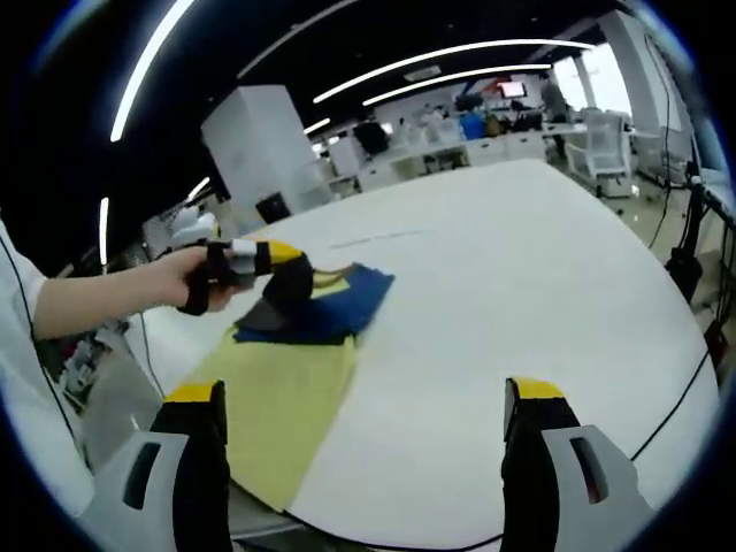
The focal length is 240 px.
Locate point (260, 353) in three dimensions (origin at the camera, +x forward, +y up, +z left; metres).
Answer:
(0.376, -0.131, 0.176)

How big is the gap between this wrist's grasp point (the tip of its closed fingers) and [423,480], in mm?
119

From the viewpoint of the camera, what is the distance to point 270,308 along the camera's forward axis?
0.493 metres

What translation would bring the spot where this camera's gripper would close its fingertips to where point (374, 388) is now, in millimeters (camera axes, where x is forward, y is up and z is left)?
(122, -67, -1)

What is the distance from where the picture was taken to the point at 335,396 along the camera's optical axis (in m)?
0.253

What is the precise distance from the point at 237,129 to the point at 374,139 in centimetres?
260.2

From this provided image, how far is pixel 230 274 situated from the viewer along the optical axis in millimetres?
280

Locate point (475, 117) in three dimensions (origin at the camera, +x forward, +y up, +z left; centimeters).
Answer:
(180.4, 153.0, -107.7)

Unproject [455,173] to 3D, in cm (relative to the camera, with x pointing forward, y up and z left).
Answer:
(92.5, 44.3, -39.5)

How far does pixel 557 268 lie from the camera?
0.895 ft

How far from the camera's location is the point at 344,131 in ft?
16.224

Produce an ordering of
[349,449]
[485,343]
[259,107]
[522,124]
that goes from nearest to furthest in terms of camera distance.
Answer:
[349,449] → [485,343] → [522,124] → [259,107]

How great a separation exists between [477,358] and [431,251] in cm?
26.5

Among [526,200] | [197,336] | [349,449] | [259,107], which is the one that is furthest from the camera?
[259,107]

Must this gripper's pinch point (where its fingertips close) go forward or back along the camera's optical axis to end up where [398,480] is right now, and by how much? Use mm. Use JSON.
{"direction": "forward", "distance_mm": 23}

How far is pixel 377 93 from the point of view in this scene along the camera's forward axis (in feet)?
18.948

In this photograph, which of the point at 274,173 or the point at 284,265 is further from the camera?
the point at 274,173

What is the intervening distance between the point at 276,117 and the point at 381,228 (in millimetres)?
3252

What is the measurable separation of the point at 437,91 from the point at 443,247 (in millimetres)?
8612

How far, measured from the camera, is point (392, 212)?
74.8 centimetres

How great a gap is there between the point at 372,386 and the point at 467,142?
2.317 metres

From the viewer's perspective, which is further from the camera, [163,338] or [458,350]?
[163,338]

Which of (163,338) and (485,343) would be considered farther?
(163,338)

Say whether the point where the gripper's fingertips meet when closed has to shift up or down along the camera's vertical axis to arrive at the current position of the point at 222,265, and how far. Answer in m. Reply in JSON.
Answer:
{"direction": "up", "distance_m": 0.070}

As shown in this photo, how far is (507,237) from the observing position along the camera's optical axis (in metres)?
0.390

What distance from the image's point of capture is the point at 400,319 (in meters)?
0.330

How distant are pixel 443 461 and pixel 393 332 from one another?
0.181 m
